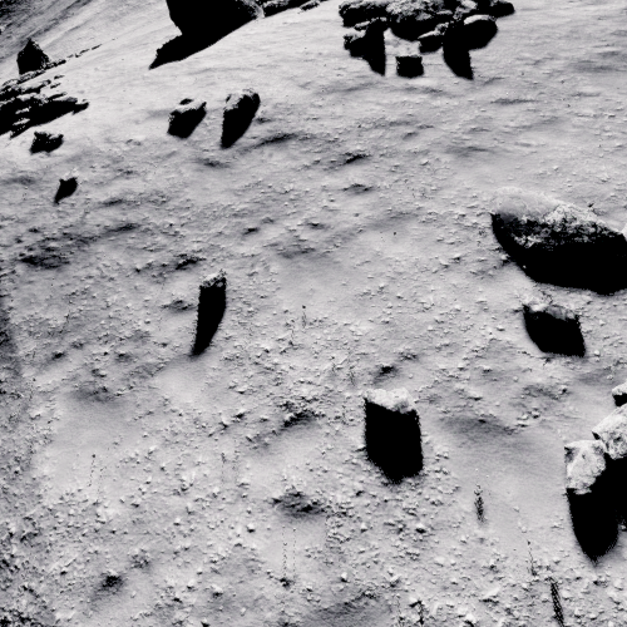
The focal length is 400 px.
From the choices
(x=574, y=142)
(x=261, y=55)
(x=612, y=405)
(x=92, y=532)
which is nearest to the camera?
(x=612, y=405)

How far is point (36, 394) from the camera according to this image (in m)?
7.01

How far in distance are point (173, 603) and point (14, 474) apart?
342cm

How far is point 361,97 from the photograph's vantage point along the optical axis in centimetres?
1016

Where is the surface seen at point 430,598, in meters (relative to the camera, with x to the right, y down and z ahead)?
(1.22, 2.94, 4.19)

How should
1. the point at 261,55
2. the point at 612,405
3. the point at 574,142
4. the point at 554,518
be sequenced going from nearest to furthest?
the point at 554,518
the point at 612,405
the point at 574,142
the point at 261,55

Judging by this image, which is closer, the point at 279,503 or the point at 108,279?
the point at 279,503

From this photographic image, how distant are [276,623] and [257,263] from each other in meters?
5.30

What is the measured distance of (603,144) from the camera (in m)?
7.54

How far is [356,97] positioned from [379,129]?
5.75ft

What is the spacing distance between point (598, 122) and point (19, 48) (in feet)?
295

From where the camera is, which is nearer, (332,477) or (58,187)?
(332,477)

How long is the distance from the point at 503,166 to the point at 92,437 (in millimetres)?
8637

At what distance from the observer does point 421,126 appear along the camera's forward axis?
29.3 ft

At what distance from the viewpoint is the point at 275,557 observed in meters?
4.70

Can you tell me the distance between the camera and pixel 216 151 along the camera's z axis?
996cm

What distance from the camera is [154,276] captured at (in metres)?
7.97

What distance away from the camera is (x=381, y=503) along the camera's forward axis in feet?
15.6

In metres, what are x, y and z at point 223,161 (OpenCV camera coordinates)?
(-2.14, -3.67, 9.63)

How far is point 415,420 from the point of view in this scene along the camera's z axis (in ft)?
16.5

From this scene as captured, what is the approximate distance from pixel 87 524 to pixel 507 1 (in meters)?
16.3

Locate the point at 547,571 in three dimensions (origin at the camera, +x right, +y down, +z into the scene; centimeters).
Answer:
(240, 263, 411)
